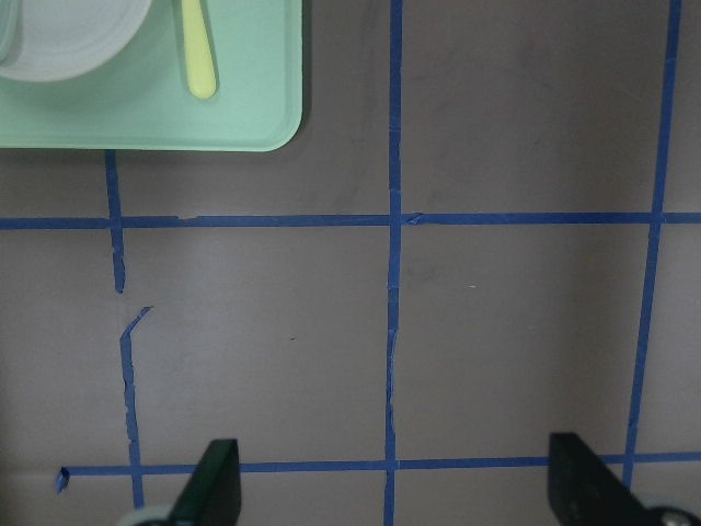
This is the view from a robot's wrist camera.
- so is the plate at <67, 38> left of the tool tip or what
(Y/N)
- Y
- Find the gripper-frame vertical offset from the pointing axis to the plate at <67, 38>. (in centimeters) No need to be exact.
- up by 21 cm
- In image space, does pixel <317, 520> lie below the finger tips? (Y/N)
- Y
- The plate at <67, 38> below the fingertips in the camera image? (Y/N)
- N
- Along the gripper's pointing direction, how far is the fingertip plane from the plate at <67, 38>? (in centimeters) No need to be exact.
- 26 cm
